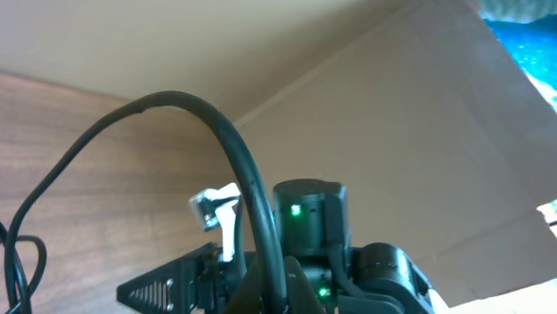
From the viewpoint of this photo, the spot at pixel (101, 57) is 58.2 cm away.
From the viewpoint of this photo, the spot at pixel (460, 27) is 80.5 cm away.
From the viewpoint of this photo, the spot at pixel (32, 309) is 39.0 cm away.
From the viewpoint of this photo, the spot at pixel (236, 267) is 28.8 cm away.
